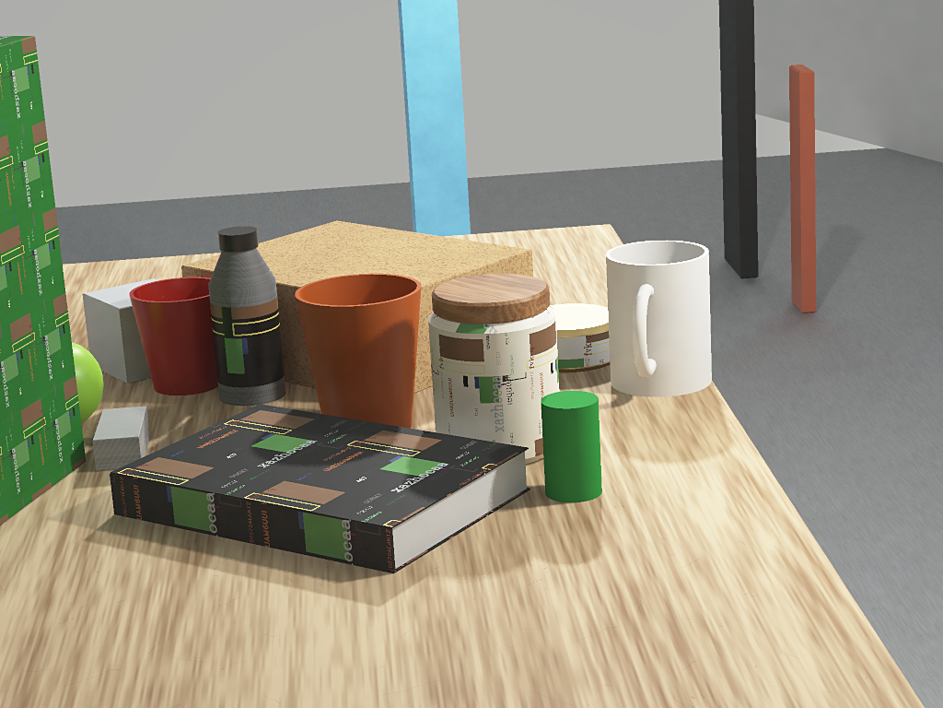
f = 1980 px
Prompt: With the gripper opened to 0.036 m, will the jar fit between the fingers? True or false?
Response: False

Prompt: How wide must the gripper open to fit around the mug at pixel (x=658, y=318) in m? Use a full sentence.
Response: Edge to edge, the mug at pixel (x=658, y=318) spans 0.08 m.

Prompt: Tell me the width of the cup at pixel (x=363, y=345) in the real world. Measure in m. Use a full sentence.
Response: The real width of the cup at pixel (x=363, y=345) is roughly 0.08 m.

Prompt: Tell me the distance from the viewpoint to the cup at pixel (x=363, y=345). Measure in m. Use a full sentence.
Response: In camera coordinates, the cup at pixel (x=363, y=345) has a depth of 1.40 m.

Prompt: Guess the length of the jar. Measure in m. Use a full sentence.
Response: At its longest, the jar measures roughly 0.12 m.

